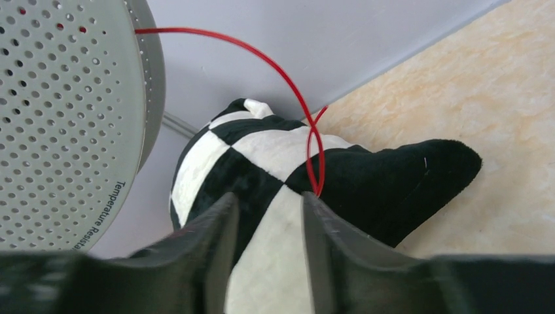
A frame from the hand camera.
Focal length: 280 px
1. Who is nearer to the camera, the beige marbled table at pixel [471, 98] or the point at [533, 230]?
The closer one is the point at [533, 230].
2. The point at [429, 84]: more than 1100 mm from the lens or not? Reply YES or NO.
NO
3. What is the distance between the camera and the plush black-and-white checked pillow at pixel [262, 163] (millimeters)?
I'd estimate 357 mm.
4. From this vantage point, how far off is the point at [132, 215] (millimeters)?
Somewhere near 748 mm.
5. Who's farther from the camera here, the point at [447, 222] or the point at [381, 82]?
The point at [381, 82], I'd say.
